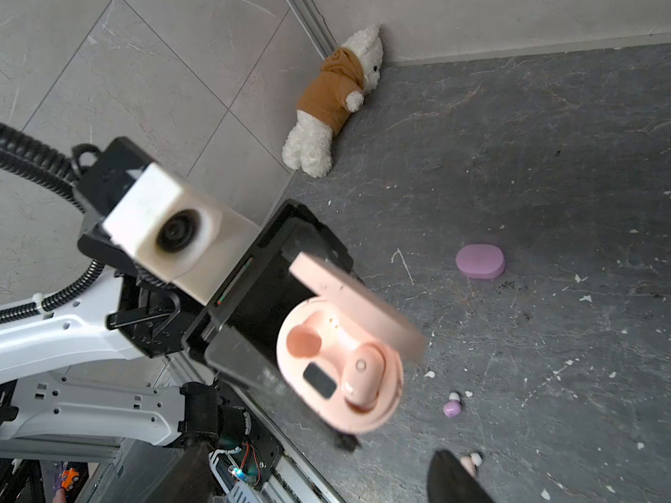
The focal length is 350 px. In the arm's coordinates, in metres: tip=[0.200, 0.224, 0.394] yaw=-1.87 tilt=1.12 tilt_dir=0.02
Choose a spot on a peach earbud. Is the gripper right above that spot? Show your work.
Peach earbud: pixel (366, 364)
Spot straight below the gripper: (520, 496)
Offset right in the image: about 0.000 m
Offset up in the image: about 0.034 m
Image right, in the arm's axes = (cos(yaw), sin(yaw)) = (cos(-1.87), sin(-1.87)) = (-0.295, -0.956)
Image up, in the arm's axes = (-sin(yaw), cos(yaw)) = (0.956, -0.295)
Move = offset right * image right + offset up * image up = 0.000 * (-0.295, -0.956) + 0.034 * (0.956, -0.295) = (0.033, -0.010) m
Goal = tip + move = (0.200, 0.224) + (0.033, -0.010) = (0.233, 0.214) m
Distance to move = sqrt(0.033^2 + (-0.010)^2) = 0.034 m
Lined up (within 0.02 m)? 0.034 >= 0.02, so no
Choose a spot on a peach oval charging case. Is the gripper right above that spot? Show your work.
Peach oval charging case: pixel (346, 338)
Spot straight below the gripper: (520, 496)
Offset right in the image: about -0.008 m
Offset up in the image: about 0.044 m
Image right, in the arm's axes = (cos(yaw), sin(yaw)) = (cos(-1.87), sin(-1.87)) = (-0.295, -0.956)
Image up, in the arm's axes = (-sin(yaw), cos(yaw)) = (0.956, -0.295)
Move = offset right * image right + offset up * image up = -0.008 * (-0.295, -0.956) + 0.044 * (0.956, -0.295) = (0.044, -0.005) m
Goal = tip + move = (0.200, 0.224) + (0.044, -0.005) = (0.244, 0.219) m
Distance to move = sqrt(0.044^2 + (-0.005)^2) = 0.044 m
Lined up (within 0.02 m)? 0.044 >= 0.02, so no
